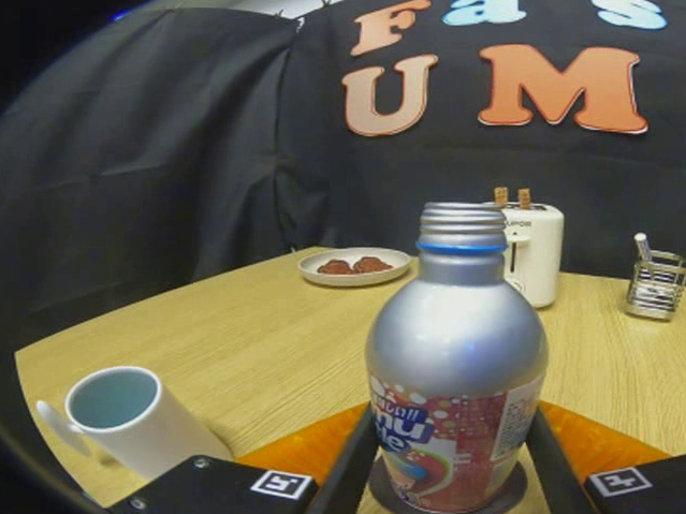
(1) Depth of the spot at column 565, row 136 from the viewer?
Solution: 551 mm
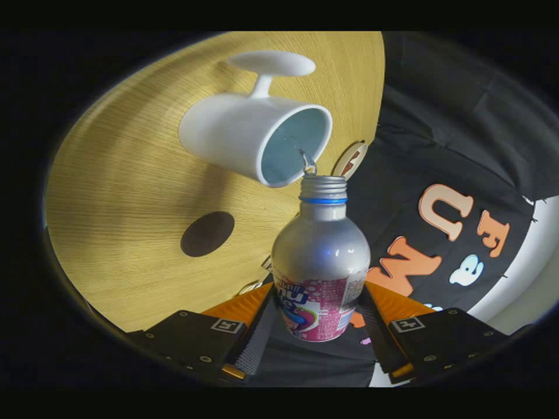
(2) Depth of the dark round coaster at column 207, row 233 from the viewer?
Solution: 260 mm
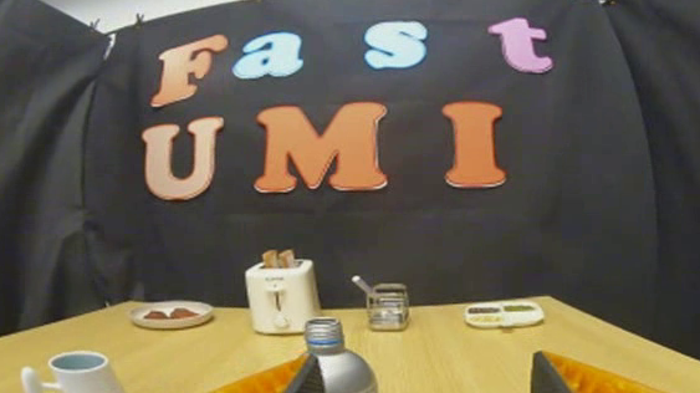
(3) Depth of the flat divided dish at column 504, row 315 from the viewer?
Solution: 744 mm
